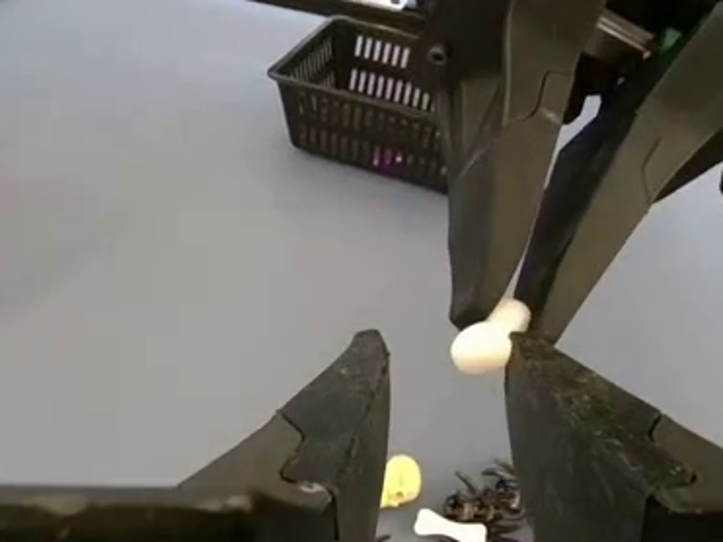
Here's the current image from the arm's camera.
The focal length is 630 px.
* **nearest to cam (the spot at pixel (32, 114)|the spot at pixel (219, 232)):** the spot at pixel (219, 232)
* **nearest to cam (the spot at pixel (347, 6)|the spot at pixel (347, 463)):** the spot at pixel (347, 463)
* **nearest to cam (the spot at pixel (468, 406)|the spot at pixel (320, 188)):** the spot at pixel (468, 406)
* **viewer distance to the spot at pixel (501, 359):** 11 cm
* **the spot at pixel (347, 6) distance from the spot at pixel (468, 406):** 42 cm
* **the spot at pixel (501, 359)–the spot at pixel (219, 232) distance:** 25 cm
